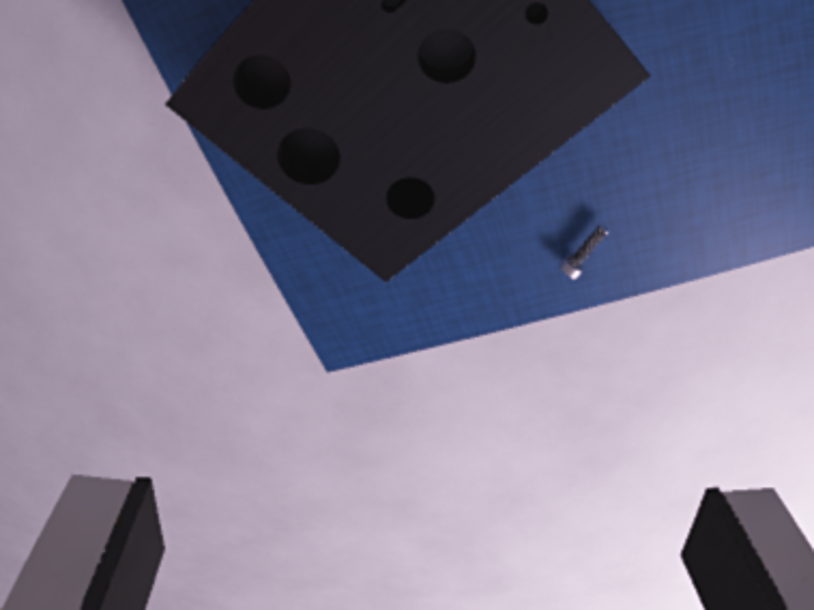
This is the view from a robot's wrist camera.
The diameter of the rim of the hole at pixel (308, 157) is 0.8 in.
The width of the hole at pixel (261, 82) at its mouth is 0.7 in.
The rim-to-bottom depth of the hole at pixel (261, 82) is 0.5 in.
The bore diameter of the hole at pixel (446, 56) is 0.6 in.
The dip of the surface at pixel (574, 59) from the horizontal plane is 0 degrees.
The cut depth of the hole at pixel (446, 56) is 0.4 in.
